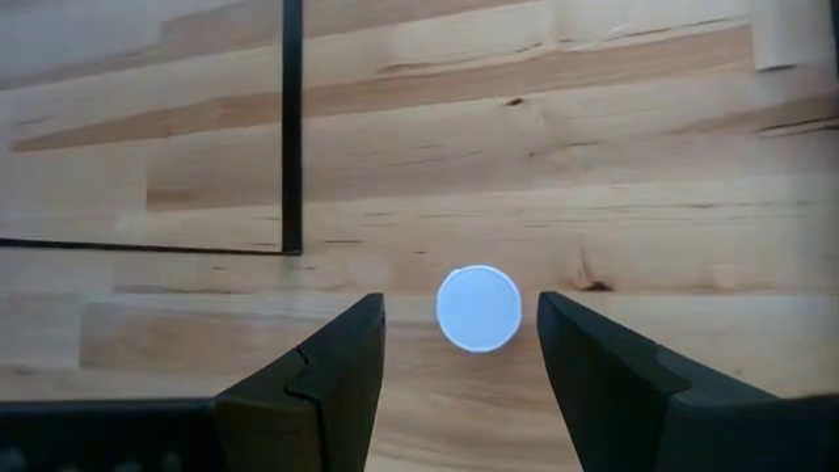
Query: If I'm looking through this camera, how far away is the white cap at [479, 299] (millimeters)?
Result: Roughly 132 mm.
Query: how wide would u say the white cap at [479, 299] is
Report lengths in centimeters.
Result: About 2.6 cm, judging by the image.
